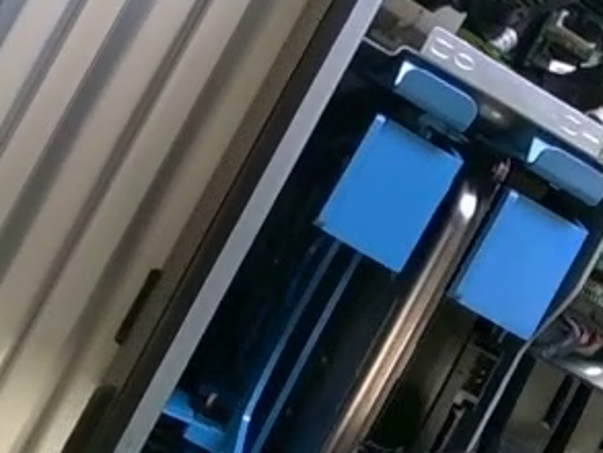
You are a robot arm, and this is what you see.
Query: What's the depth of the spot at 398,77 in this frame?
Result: 15.8 centimeters
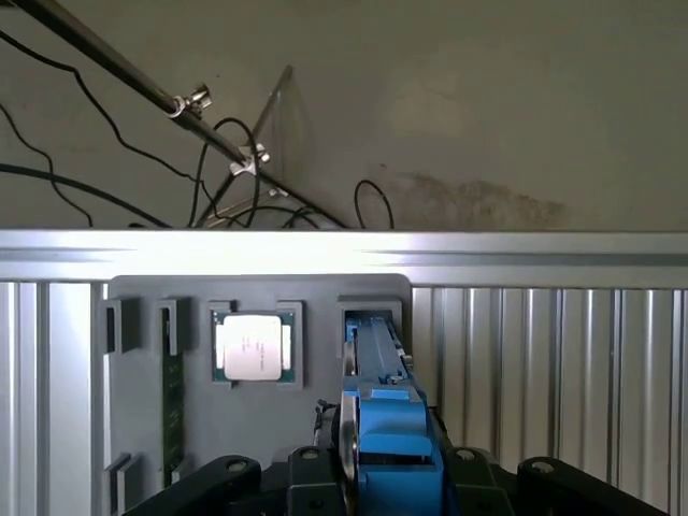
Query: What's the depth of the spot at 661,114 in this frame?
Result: 110.2 centimeters
